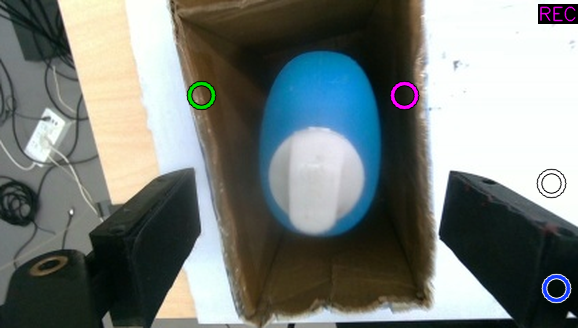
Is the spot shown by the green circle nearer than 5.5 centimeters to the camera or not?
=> no
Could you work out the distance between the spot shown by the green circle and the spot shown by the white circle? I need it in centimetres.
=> 31.1 centimeters
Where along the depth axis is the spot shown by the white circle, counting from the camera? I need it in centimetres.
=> 26.8 centimeters
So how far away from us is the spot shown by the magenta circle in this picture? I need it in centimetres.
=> 13.3 centimeters
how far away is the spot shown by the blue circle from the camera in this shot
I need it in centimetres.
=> 6.3 centimeters
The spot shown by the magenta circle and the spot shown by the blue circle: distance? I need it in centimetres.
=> 9.1 centimeters
